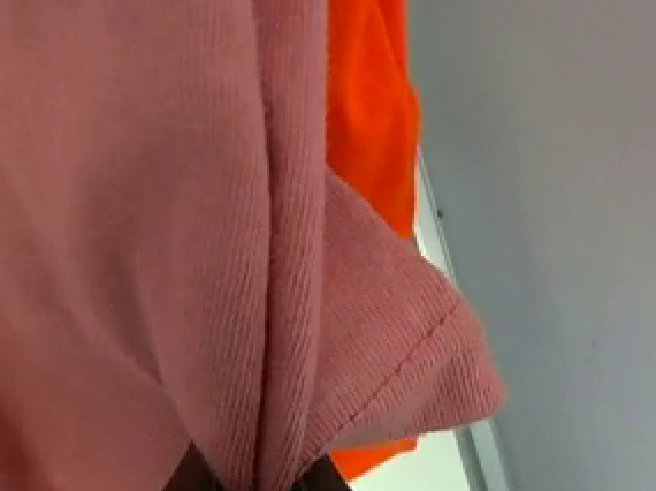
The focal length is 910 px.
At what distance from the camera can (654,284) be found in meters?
0.300

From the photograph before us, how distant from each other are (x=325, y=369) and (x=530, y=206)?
0.737ft

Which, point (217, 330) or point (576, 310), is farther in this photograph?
point (576, 310)

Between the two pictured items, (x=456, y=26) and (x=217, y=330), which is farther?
(x=456, y=26)

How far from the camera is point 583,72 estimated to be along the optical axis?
0.946 feet

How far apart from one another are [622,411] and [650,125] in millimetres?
115

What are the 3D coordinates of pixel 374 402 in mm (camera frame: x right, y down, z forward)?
(6, 22, 126)

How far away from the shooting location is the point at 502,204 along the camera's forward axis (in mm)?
345

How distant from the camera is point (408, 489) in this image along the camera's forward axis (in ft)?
1.125

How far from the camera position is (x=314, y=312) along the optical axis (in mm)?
120

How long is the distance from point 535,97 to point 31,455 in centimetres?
20.8

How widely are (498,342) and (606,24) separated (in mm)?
151

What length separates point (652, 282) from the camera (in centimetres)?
30.0

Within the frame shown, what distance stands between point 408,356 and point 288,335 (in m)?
0.021

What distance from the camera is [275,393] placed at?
0.381ft

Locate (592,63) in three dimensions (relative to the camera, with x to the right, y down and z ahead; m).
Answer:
(0.080, -0.055, 0.285)

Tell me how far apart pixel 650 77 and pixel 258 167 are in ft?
0.612

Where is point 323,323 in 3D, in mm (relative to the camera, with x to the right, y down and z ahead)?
(-1, 11, 124)

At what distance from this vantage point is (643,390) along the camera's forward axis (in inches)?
12.72

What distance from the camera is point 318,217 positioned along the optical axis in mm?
122
